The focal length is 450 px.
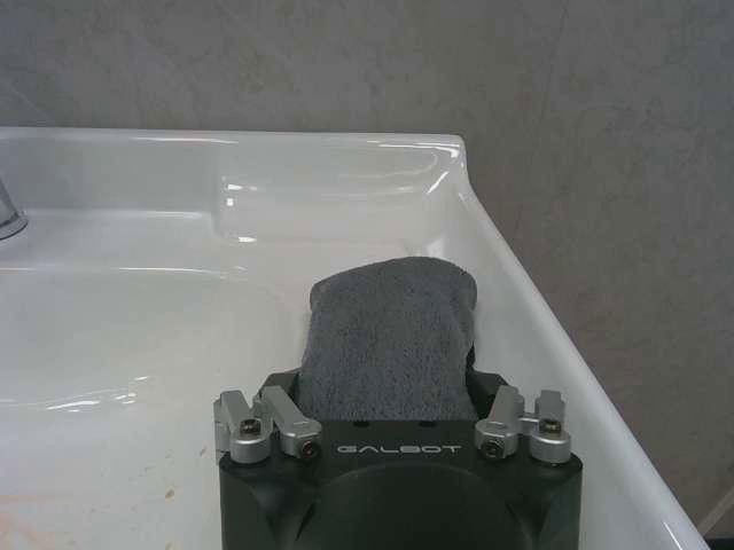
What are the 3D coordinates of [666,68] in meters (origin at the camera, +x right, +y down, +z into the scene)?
(0.277, -0.192, 0.402)

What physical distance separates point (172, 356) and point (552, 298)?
42.1cm

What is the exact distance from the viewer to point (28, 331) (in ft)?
1.134

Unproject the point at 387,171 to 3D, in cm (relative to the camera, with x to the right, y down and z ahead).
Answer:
(2.2, -9.6, 39.9)

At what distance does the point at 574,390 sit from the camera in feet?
0.631

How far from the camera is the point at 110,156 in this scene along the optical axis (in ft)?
1.277

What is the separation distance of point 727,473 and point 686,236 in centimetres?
50.8

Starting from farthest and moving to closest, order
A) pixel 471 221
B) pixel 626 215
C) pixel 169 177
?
pixel 626 215 → pixel 169 177 → pixel 471 221

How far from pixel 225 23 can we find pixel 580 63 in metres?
0.311

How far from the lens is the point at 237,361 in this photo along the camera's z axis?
313 millimetres

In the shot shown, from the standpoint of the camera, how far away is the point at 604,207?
47.3cm

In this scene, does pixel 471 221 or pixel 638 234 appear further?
pixel 638 234

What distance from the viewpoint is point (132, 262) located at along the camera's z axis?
34.9 cm

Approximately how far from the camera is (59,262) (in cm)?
34.4

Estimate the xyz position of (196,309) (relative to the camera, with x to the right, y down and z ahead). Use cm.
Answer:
(-12.6, 2.4, 34.0)

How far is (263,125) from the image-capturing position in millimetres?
408

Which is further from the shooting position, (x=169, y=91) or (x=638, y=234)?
(x=638, y=234)

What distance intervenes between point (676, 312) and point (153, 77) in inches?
25.10

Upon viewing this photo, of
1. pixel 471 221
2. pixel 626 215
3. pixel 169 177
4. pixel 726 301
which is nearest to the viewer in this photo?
pixel 471 221

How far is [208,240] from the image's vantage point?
380 millimetres

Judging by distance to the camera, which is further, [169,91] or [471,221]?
[169,91]

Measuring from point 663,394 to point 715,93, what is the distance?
41.9cm

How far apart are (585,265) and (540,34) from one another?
0.840ft
